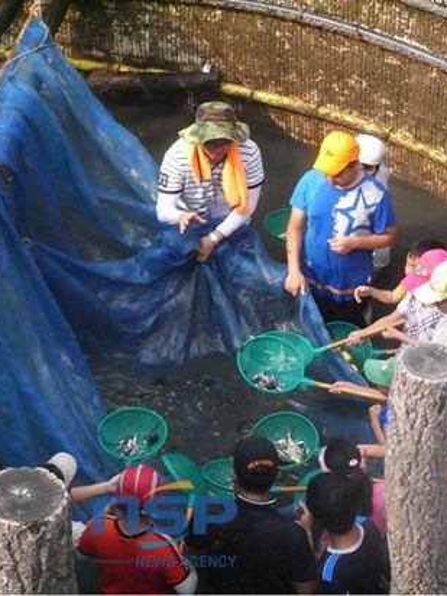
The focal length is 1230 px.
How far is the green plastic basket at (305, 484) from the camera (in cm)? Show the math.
Opposite edges: (320, 467), (292, 501)
Physical size: about 21.9 cm
Size in pixels = sqrt((320 - 292)^2 + (501 - 467)^2) = 44 px
Depth = focal length * physical size / size in pixels = 1230 * 21.9 / 44 = 612.2 cm
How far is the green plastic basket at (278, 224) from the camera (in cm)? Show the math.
Opposite edges: (279, 208), (279, 241)
Physical size: about 22.4 cm
Size in pixels = 241 - 208 = 33 px
Depth = focal length * physical size / size in pixels = 1230 * 22.4 / 33 = 834.9 cm
